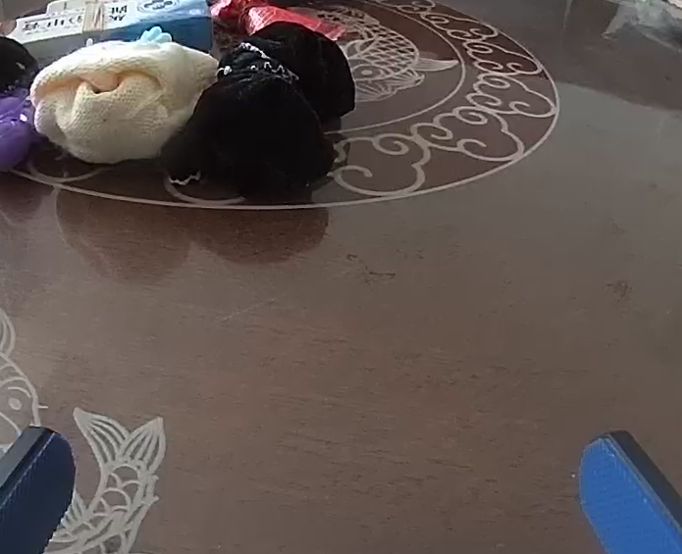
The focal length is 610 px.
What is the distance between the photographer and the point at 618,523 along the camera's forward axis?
0.310 ft

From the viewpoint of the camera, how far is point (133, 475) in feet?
0.44

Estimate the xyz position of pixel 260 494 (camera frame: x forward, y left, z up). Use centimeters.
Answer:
(13.6, 1.9, -5.1)

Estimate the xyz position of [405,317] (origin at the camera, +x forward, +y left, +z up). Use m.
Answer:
(0.183, -0.020, -0.012)

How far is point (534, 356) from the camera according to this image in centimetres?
17.5

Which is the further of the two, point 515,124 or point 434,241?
point 515,124

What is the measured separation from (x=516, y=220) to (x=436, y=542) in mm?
134

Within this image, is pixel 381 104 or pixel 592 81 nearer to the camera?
pixel 381 104

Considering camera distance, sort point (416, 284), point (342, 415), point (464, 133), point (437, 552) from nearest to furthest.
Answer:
point (437, 552) < point (342, 415) < point (416, 284) < point (464, 133)

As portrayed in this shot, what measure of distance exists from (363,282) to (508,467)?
7.5cm

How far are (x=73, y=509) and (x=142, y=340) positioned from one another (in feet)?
0.18

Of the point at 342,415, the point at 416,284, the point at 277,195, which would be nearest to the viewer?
the point at 342,415

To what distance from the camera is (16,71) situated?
0.796 ft

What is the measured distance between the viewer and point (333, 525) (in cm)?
13.2

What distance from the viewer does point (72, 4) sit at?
331mm

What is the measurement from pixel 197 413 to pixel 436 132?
174 mm

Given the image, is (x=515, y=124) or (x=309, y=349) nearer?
(x=309, y=349)

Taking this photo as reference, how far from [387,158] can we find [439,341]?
9.8 cm

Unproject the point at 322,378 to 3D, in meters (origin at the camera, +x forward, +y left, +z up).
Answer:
(0.163, 0.005, -0.028)

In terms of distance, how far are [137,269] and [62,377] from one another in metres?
0.05

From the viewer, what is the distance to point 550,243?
0.22 meters

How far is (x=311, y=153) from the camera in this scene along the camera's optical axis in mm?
210

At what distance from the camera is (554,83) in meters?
0.33
